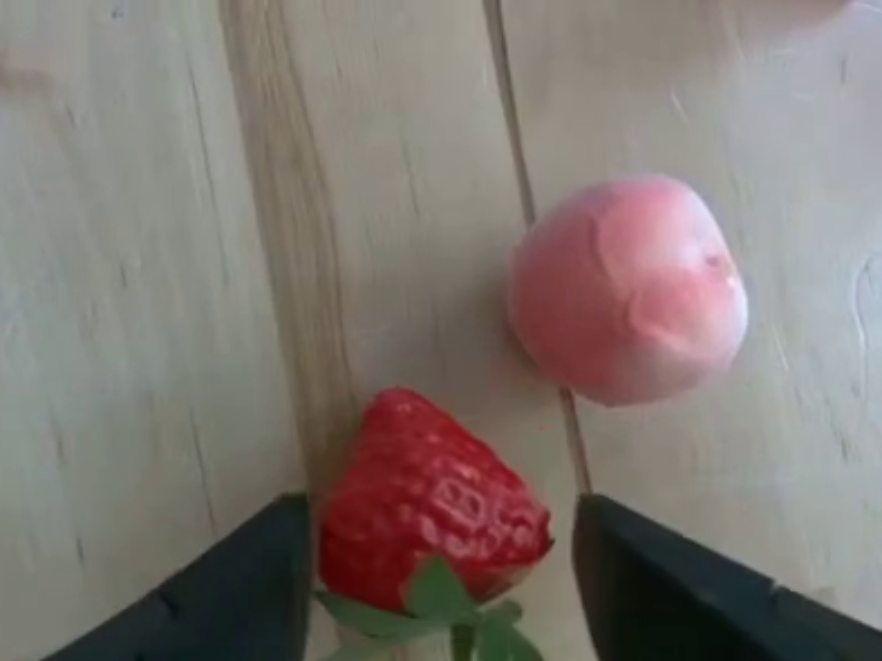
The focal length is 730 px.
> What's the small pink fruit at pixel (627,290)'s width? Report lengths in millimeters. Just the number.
30
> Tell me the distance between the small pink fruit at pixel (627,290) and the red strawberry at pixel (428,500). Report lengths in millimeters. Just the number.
37
